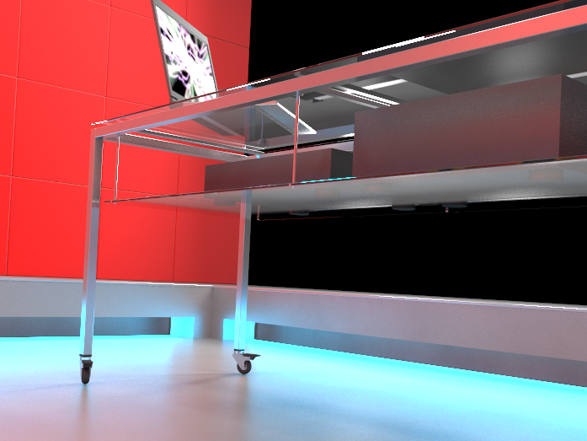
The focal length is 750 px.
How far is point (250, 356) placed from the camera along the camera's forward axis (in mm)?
2269

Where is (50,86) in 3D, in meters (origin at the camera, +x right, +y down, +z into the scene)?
(-1.26, -0.70, 3.87)

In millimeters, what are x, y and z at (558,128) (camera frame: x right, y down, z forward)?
(410, -141, 1185)

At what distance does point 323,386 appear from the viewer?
6.91 ft

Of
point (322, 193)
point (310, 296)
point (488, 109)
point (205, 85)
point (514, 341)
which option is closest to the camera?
point (488, 109)

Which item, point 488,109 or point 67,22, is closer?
point 488,109

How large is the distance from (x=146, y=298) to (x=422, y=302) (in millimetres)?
1292

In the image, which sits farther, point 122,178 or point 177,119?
point 122,178

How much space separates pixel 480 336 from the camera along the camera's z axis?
97.4 inches

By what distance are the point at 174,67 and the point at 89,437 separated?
95 cm

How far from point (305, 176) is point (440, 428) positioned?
1.98 ft

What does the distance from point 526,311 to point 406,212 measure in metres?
0.77

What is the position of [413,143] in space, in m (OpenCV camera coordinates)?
(0.22, -0.14, 1.39)

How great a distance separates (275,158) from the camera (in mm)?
1667

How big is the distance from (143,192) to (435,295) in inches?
68.6

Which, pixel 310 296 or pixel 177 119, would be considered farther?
pixel 310 296

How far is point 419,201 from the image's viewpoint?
1.57 meters

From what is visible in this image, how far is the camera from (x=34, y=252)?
3777 millimetres

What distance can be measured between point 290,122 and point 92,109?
8.05 feet

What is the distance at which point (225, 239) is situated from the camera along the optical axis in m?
4.63

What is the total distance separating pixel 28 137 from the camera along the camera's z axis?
378 cm

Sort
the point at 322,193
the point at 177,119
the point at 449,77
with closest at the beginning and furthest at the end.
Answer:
the point at 449,77 → the point at 322,193 → the point at 177,119

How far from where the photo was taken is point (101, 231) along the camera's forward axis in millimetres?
4045
